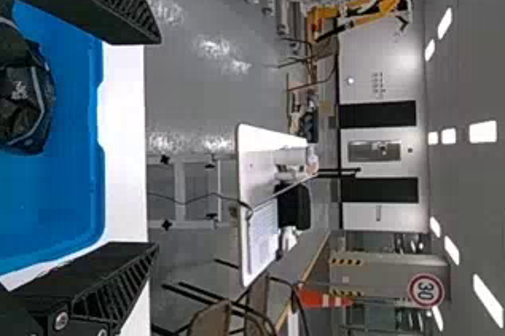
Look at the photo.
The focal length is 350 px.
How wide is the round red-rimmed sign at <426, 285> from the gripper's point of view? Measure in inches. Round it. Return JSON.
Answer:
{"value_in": 18}
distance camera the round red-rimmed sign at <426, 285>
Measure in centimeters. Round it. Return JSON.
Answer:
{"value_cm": 457}
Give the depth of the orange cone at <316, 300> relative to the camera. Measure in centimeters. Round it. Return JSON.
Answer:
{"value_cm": 470}
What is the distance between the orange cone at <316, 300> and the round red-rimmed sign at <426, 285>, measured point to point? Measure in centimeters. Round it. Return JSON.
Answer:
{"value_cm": 148}
